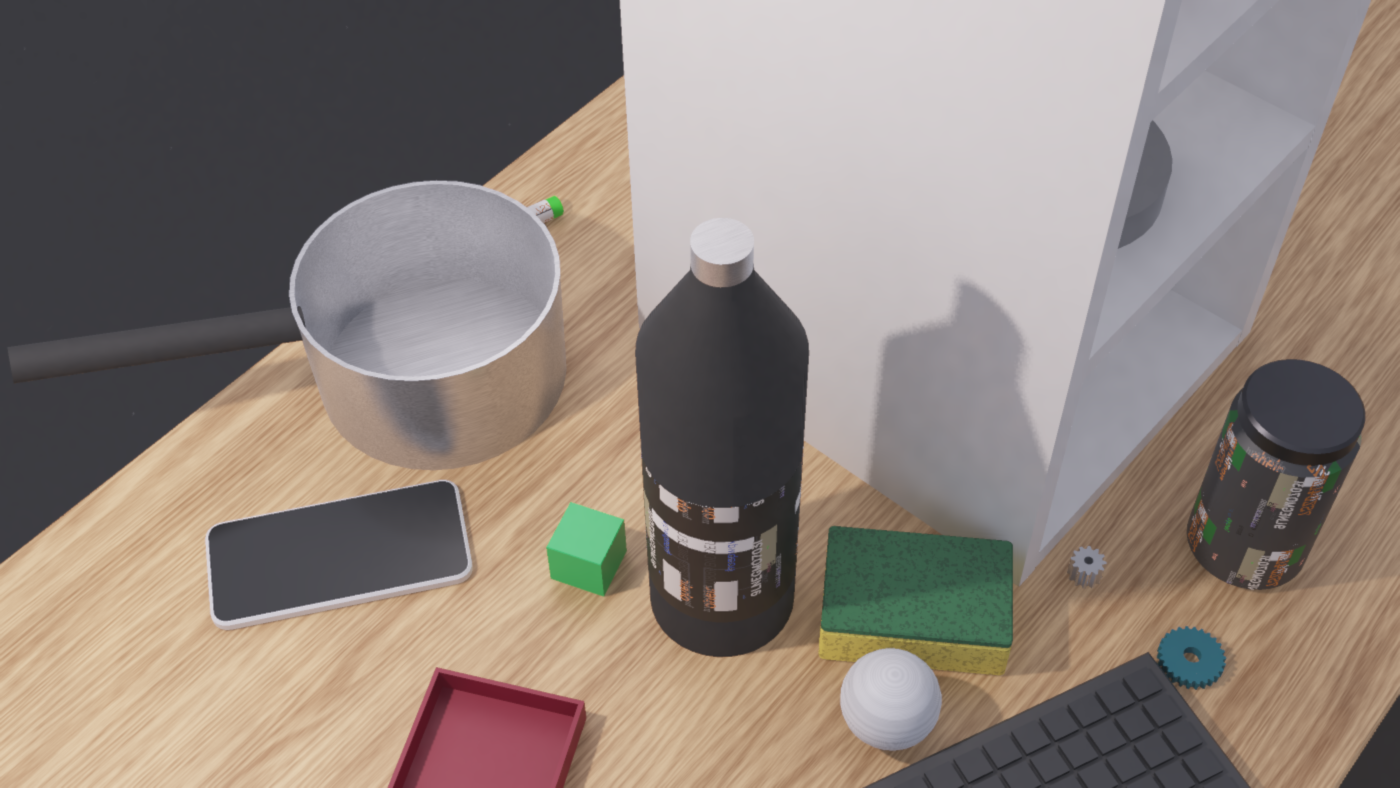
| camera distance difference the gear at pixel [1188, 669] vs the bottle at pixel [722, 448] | 14.6 cm |
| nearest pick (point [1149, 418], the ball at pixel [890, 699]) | the ball at pixel [890, 699] |
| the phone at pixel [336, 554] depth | 106.9 cm |
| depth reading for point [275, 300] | 218.5 cm |
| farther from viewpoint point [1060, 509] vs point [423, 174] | point [423, 174] |
